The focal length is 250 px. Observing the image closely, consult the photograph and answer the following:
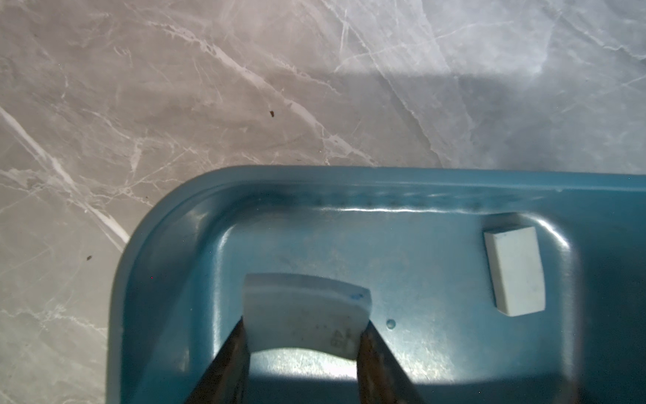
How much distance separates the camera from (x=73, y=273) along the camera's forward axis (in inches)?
5.65

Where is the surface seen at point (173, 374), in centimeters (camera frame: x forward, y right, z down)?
(11.7, -7.2, 7.7)

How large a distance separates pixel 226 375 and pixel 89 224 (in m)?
0.14

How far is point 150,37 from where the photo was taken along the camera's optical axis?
14.1 cm

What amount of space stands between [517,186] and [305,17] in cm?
14.0

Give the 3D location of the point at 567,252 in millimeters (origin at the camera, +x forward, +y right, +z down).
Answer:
(159, 143, 27)

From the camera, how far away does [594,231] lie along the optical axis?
144 mm

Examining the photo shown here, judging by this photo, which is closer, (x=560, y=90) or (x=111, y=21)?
(x=111, y=21)

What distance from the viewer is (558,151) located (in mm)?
163

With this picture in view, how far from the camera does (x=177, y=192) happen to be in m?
0.08

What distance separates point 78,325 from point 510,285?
10.13 inches

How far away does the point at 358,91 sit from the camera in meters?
0.15

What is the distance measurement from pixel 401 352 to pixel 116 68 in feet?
0.78

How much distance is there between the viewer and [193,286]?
0.13 meters

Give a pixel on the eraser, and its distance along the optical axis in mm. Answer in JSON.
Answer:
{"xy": [306, 310], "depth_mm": 84}

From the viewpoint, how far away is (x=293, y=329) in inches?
3.37
